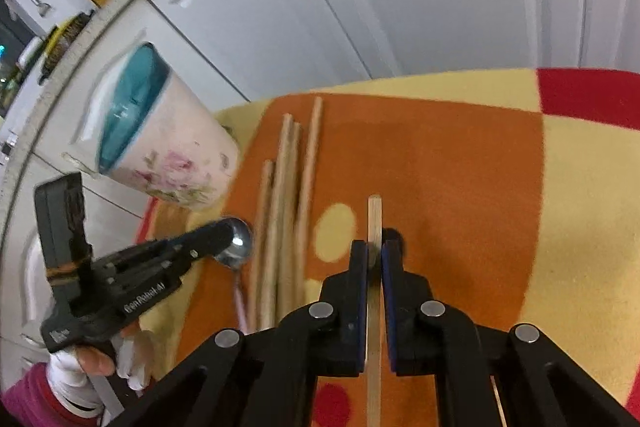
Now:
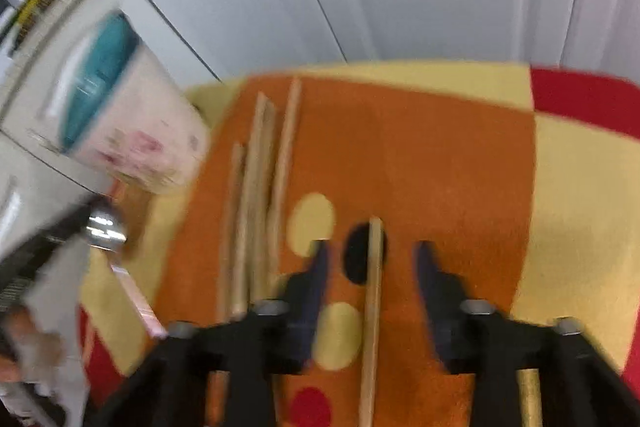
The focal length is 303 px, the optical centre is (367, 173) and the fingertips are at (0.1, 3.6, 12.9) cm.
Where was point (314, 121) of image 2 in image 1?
[335, 136]
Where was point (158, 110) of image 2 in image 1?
[189, 131]
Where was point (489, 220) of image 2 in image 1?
[500, 219]
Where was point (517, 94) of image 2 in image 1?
[525, 97]
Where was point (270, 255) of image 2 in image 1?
[296, 263]
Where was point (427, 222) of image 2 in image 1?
[441, 225]
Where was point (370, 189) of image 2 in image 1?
[388, 197]
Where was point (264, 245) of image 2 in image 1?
[292, 255]
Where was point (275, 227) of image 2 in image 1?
[301, 238]
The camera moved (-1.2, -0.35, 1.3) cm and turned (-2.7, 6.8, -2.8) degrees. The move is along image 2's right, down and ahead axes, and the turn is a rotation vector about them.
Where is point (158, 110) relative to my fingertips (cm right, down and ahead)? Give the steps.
Match in image 1: (189, 131)
Lens distortion: too large to triangulate
Depth ≈ 18.9 cm
Right of the camera ≈ -16.2 cm
Down from the camera ≈ -4.9 cm
Offset = (right, down, depth) - fingertips = (-16.2, -4.9, 18.9) - (0.1, 3.6, 12.9) = (-16.3, -8.5, 6.0) cm
Would the fingertips close on that exact spot? no
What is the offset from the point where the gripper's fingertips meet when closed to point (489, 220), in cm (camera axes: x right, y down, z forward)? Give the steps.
Match in image 1: (500, 219)
Lens distortion: too large to triangulate
Depth ≈ 15.8 cm
Right of the camera ≈ 6.8 cm
Down from the camera ≈ 2.6 cm
Offset = (right, down, depth) - fingertips = (6.8, 2.6, 15.8) - (0.1, 3.6, 12.9) = (6.7, -1.0, 2.9) cm
Would the fingertips close on that exact spot? no
